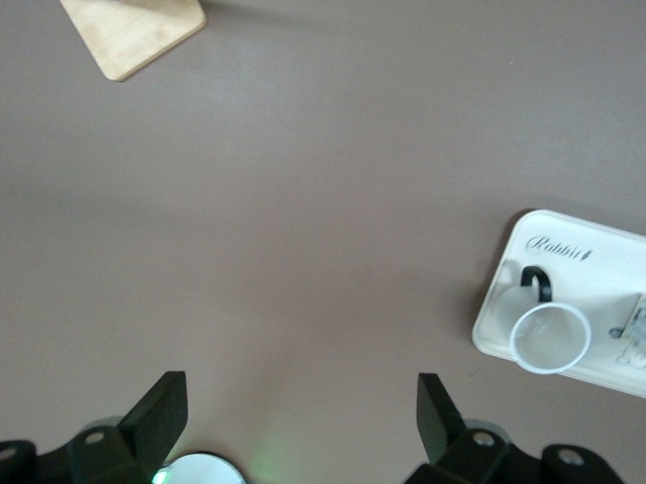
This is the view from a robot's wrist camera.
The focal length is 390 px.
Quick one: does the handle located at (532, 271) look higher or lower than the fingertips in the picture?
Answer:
higher
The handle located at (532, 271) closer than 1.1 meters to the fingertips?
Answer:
yes
